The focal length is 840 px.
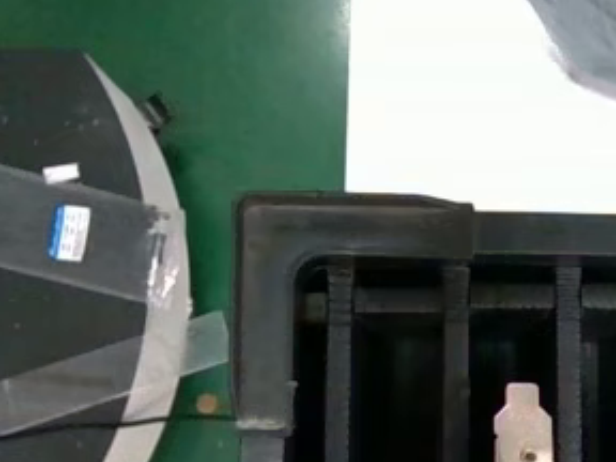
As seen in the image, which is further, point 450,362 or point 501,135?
point 501,135

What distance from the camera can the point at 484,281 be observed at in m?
0.282

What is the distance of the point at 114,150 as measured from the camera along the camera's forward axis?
97.9 centimetres

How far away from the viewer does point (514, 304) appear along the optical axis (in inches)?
10.93

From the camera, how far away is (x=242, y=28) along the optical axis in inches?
50.83

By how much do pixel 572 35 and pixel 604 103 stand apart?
3.9 cm

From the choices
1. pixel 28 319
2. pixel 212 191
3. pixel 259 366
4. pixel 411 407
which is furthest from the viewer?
pixel 212 191

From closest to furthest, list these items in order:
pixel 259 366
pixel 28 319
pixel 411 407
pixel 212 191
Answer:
pixel 259 366
pixel 411 407
pixel 28 319
pixel 212 191

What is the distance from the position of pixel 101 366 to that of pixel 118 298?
7.4 cm

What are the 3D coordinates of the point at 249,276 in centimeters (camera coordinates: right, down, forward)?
(-1.7, 1.4, 26.3)

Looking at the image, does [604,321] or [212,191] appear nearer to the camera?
[604,321]

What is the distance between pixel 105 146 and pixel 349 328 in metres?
0.748

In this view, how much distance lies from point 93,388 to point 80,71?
0.351 metres

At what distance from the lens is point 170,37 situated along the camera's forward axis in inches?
51.25

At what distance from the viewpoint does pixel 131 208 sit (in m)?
0.959

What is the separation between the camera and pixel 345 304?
0.916 ft

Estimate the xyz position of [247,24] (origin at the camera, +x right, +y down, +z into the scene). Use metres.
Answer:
(-0.084, -0.300, 1.292)

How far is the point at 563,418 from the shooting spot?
26.3 centimetres

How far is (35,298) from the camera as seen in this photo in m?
0.947

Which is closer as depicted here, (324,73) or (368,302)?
(368,302)

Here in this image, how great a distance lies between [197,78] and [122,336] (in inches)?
19.16

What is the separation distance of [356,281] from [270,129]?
985mm

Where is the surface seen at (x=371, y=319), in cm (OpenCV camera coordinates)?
(2.2, 3.1, 29.6)
